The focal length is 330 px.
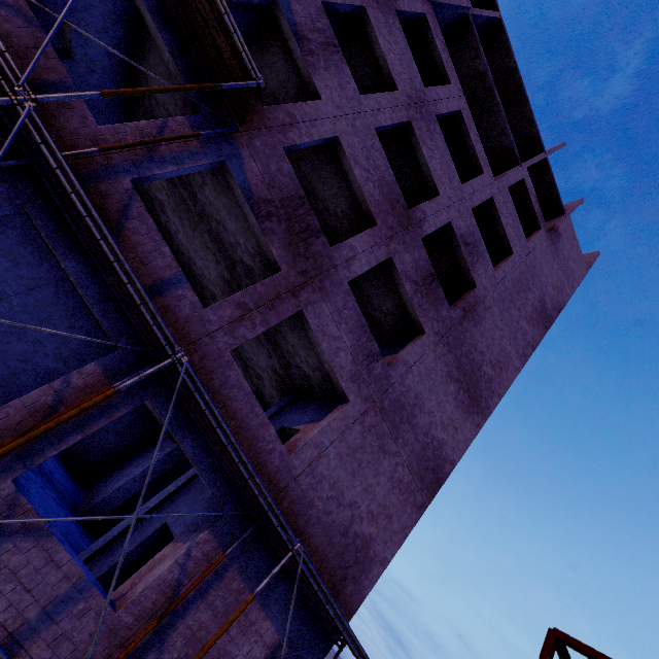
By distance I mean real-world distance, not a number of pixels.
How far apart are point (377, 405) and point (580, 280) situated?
18559 millimetres

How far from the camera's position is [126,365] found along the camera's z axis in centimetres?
623

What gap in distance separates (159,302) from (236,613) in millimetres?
5612

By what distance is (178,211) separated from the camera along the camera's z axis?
12.3 metres

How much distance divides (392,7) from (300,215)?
10256 millimetres

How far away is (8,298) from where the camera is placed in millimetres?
11289

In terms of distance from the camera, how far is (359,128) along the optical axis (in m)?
10.7

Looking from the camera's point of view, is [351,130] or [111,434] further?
[111,434]

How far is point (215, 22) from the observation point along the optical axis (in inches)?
268

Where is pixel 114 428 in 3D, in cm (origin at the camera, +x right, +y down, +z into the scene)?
(-1033, 478, 1586)

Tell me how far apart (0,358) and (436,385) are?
48.2 feet

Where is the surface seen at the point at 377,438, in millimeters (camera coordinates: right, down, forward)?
(1392, 3158, 9578)

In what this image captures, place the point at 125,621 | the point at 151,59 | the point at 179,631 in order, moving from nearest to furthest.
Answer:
the point at 125,621
the point at 179,631
the point at 151,59

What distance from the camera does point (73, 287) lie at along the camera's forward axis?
1235 centimetres

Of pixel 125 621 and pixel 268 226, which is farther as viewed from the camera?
pixel 268 226

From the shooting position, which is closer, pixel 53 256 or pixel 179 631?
pixel 179 631

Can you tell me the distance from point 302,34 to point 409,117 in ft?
15.2

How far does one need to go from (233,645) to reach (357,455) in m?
4.69

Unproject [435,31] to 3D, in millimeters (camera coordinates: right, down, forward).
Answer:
(4484, -12666, 14000)

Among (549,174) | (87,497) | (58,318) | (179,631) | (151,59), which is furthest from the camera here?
(549,174)

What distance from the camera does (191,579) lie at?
6438mm

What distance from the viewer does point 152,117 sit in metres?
10.3

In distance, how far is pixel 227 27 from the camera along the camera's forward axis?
261 inches
